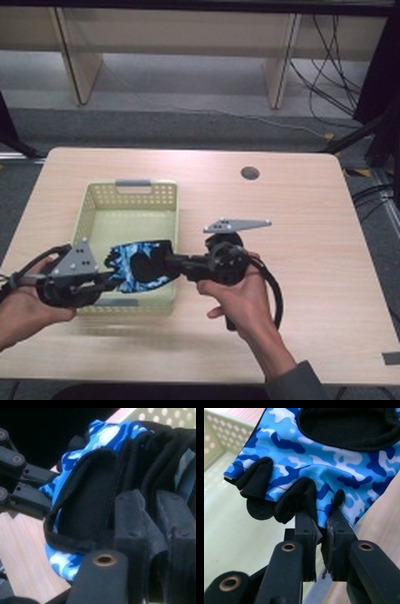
Which object has the greater depth, the spot at 42,475 or the spot at 156,462?
(A) the spot at 42,475
(B) the spot at 156,462
A
Which object has the greater depth, the spot at 9,592 or the spot at 184,543?
(A) the spot at 184,543
(B) the spot at 9,592
B
Which object has the greater depth, the spot at 180,525 or the spot at 102,494?
(A) the spot at 180,525
(B) the spot at 102,494
B
Has the spot at 171,556 got more than 1 inch of space between it and the camera?
(A) No
(B) Yes
B
